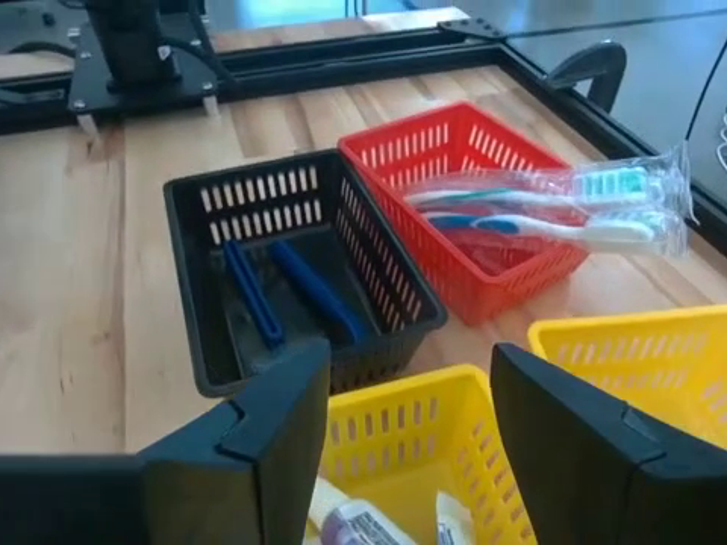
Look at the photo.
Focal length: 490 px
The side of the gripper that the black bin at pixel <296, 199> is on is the left.
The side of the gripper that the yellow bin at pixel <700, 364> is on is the right.
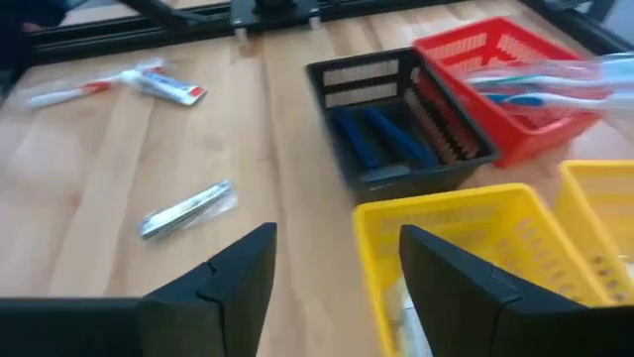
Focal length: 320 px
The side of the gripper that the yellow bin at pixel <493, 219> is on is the right.
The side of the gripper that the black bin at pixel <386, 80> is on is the right.
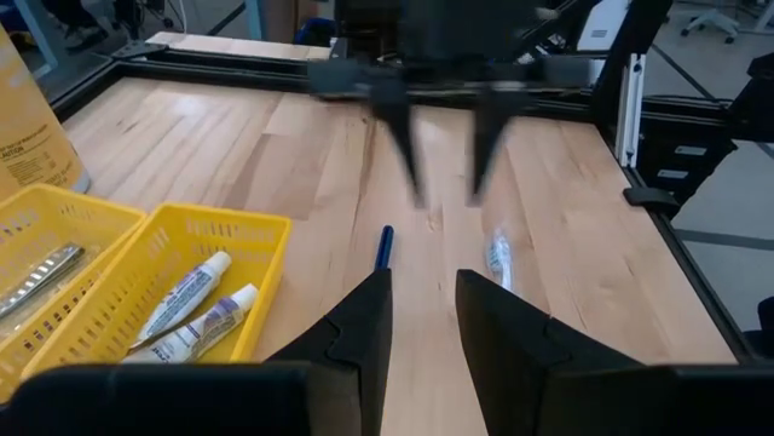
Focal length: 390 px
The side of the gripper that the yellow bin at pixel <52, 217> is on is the left.
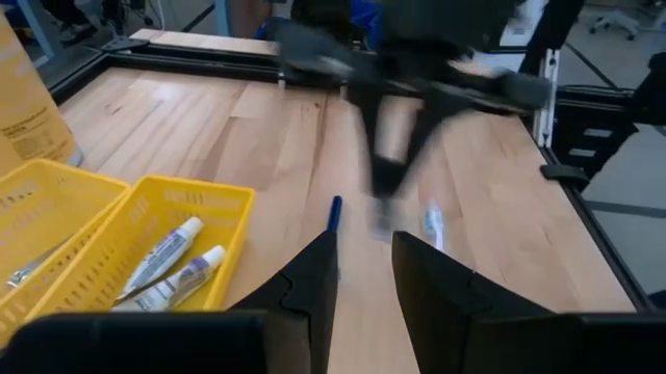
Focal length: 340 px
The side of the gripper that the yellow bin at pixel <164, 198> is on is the left.
